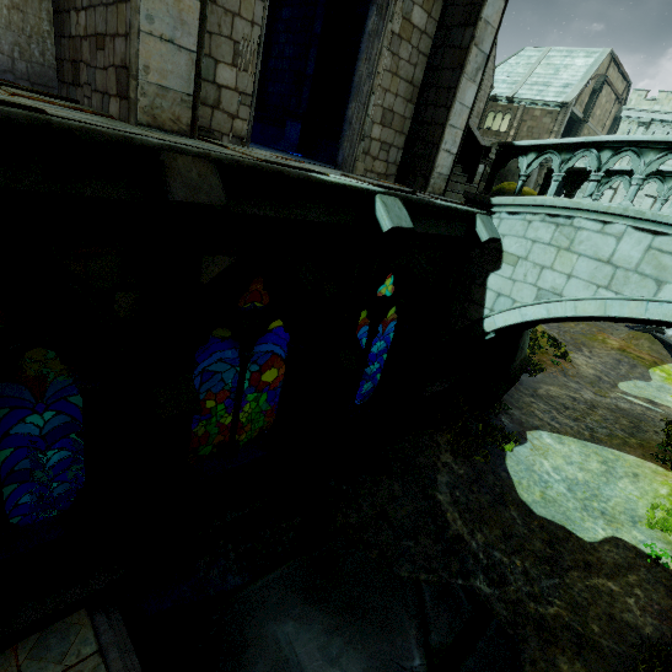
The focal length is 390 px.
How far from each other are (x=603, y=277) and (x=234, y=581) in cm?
853

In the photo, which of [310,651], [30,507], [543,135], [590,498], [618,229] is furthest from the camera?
[543,135]

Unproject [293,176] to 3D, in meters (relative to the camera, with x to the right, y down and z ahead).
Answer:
(-0.51, -1.92, 4.73)

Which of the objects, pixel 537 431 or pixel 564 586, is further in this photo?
pixel 537 431

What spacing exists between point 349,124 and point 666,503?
12.1m

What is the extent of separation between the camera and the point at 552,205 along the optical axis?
7.55m

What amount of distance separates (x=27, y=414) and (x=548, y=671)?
1803cm

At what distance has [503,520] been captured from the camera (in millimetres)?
8898

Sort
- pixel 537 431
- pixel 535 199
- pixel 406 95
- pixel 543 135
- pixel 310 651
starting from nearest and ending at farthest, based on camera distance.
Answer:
pixel 310 651 → pixel 535 199 → pixel 406 95 → pixel 537 431 → pixel 543 135

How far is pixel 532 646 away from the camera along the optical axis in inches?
267

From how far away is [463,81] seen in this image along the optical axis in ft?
28.4

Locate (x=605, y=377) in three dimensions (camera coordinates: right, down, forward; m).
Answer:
(13.00, 2.00, 18.65)

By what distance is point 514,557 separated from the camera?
819cm

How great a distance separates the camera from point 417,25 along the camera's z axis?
8.42 meters

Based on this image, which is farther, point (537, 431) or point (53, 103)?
point (537, 431)

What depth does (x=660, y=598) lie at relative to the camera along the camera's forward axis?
7.68 meters

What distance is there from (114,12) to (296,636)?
903 cm

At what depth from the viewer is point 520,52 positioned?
141 ft

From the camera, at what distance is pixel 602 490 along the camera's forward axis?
10.5 metres

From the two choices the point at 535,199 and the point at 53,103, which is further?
the point at 535,199

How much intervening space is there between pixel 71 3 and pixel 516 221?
28.0 feet

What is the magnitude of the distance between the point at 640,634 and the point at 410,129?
1146 centimetres

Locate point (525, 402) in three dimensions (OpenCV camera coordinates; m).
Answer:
(6.98, 2.44, 14.32)
